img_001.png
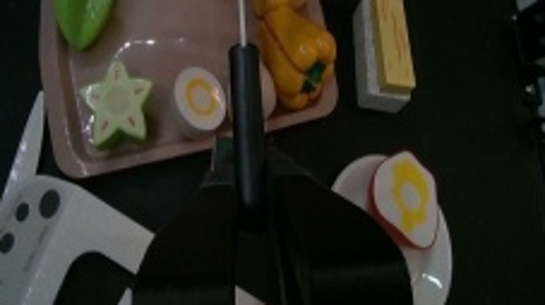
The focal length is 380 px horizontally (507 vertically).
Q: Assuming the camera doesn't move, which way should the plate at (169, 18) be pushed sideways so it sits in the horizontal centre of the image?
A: right
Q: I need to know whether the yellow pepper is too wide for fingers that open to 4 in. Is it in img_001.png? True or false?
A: false
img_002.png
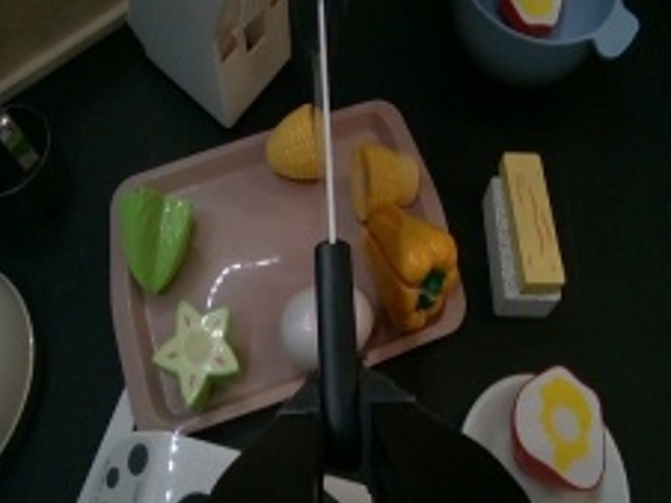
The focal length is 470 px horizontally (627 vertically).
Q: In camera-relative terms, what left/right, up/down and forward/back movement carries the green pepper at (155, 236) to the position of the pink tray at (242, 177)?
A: right by 1.7 in, then up by 1.3 in, then forward by 1.2 in
